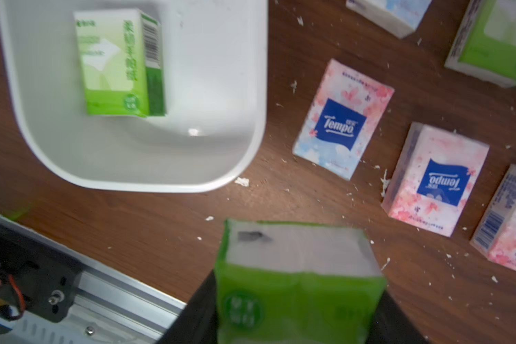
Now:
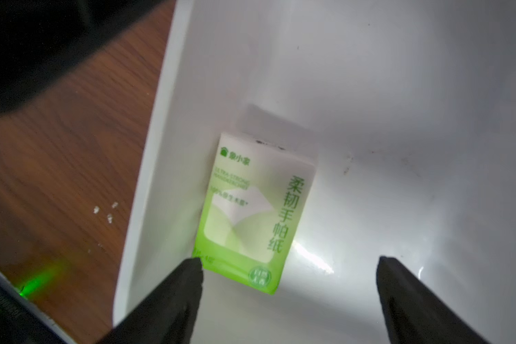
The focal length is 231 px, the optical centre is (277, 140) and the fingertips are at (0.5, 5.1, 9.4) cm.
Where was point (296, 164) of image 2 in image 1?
[125, 13]
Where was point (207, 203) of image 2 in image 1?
[82, 66]
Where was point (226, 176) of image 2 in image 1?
[84, 39]
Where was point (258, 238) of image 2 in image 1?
[119, 74]
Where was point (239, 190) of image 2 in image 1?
[95, 45]
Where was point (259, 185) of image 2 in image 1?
[106, 36]
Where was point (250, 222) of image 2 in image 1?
[110, 64]
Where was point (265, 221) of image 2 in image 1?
[118, 60]
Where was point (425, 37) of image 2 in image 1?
out of view
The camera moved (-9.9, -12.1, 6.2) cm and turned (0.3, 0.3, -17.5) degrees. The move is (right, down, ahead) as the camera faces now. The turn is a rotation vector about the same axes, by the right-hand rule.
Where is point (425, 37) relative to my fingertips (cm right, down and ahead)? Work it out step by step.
Match in image 1: out of view, so can't triangulate
Estimated depth ≈ 12.9 cm
Right of the camera ≈ 8.2 cm
Down from the camera ≈ -5.4 cm
From the fingertips = (right, down, depth) - fingertips = (8.2, -5.4, 12.9) - (0.5, 5.1, 9.4) = (7.7, -10.5, 3.5) cm
Between the fingers? no
